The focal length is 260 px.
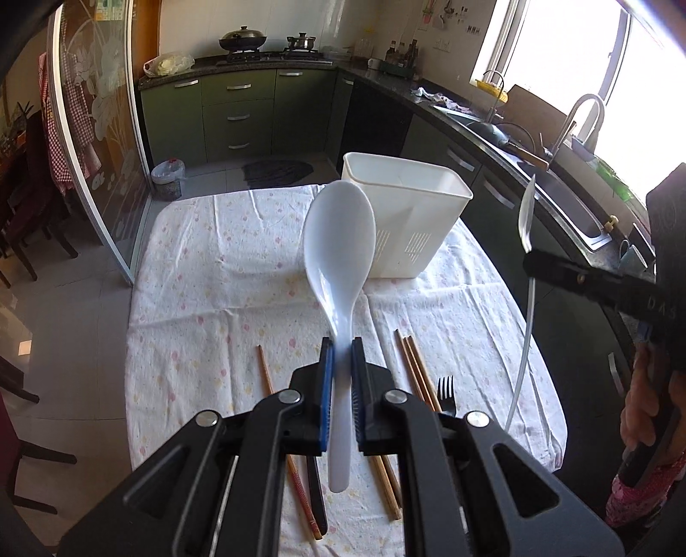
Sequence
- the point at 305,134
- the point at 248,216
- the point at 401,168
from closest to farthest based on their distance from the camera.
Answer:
1. the point at 401,168
2. the point at 248,216
3. the point at 305,134

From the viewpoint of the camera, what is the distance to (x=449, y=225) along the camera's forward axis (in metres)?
0.292

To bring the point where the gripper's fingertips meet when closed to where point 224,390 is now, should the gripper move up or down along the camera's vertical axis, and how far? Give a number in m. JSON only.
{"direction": "down", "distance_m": 0.082}

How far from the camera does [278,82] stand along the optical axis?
1.282 metres

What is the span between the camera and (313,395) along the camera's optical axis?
8.2cm

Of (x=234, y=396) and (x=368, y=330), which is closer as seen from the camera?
(x=234, y=396)

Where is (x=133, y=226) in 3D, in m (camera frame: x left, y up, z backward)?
(1.145, 0.302, -1.101)

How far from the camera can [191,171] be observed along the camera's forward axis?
1.569 m

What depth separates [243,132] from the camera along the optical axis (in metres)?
1.504

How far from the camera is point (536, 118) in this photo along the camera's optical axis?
777 millimetres

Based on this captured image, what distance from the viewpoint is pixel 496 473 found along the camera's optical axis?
0.131ft

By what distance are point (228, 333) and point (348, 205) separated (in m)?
0.236

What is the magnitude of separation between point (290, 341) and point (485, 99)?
1.540 meters

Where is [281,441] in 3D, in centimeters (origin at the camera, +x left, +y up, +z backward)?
(1.6, -4.3, -6.0)

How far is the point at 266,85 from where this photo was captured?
127.0cm

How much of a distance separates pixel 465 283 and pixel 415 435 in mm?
388

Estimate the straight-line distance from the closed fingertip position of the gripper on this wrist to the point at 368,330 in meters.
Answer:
0.194

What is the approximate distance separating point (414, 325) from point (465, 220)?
2.007 ft

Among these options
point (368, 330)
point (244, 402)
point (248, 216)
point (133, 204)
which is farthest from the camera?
point (133, 204)

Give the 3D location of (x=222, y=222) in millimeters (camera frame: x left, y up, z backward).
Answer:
(192, 96, -391)

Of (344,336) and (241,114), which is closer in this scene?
(344,336)

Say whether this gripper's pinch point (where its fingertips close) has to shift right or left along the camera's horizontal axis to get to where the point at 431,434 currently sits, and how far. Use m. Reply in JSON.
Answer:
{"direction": "right", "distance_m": 0.025}

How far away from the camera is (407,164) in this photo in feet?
0.932

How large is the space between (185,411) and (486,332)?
0.410 m

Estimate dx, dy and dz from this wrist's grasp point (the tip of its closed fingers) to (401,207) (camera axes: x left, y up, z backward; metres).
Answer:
(-0.063, 0.112, -0.131)

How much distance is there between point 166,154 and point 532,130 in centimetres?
213.6

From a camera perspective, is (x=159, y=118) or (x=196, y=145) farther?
(x=196, y=145)
